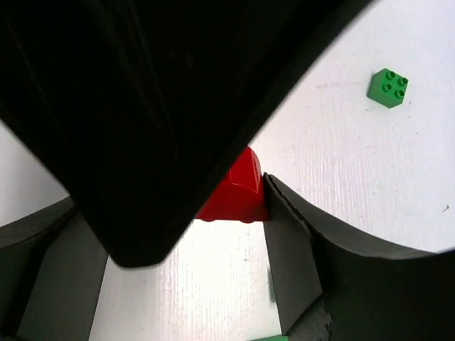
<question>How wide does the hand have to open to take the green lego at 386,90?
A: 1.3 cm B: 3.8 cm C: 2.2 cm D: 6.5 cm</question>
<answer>B</answer>
